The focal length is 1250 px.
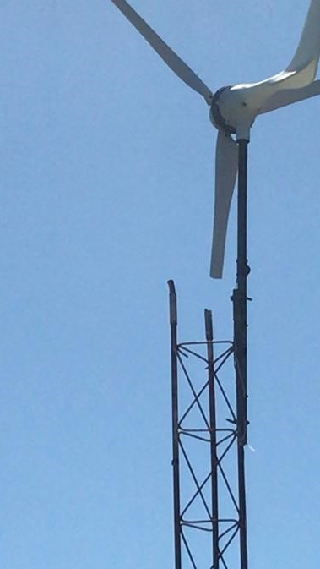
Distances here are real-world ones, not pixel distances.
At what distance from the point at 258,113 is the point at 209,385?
665 cm

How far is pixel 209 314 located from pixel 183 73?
640cm

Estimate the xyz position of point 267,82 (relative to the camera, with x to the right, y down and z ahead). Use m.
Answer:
(2.33, -4.38, 27.36)

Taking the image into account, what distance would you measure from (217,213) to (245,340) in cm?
380

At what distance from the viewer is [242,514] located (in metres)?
23.2

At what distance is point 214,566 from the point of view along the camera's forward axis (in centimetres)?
2328

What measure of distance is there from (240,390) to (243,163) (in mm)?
5133

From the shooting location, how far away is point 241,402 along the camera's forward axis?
24.3m

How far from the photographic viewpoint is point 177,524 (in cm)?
2358

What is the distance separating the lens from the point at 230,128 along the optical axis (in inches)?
1086

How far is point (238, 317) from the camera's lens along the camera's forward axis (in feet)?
81.6

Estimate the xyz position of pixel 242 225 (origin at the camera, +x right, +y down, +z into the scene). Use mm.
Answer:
(1691, -1206, 25565)

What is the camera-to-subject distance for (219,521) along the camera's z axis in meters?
23.6

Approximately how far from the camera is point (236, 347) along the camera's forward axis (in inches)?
969

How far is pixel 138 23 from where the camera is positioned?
1138 inches

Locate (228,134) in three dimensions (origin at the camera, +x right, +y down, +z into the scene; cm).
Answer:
(151, -331, 2768)
